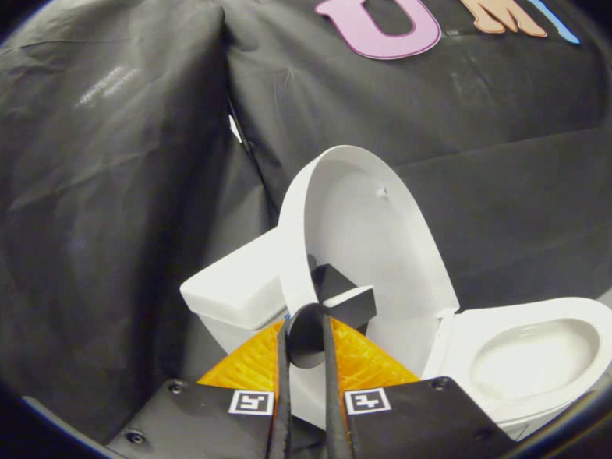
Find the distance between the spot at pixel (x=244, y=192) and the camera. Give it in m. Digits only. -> 0.579
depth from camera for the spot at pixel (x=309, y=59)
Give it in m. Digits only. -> 0.520
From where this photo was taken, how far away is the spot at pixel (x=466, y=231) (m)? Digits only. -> 0.573
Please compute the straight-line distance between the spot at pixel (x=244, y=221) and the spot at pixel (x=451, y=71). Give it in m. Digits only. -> 0.657
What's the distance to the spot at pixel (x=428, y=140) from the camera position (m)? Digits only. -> 0.525
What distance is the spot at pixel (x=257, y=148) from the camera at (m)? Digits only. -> 0.625
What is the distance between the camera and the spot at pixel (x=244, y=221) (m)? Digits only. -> 0.553
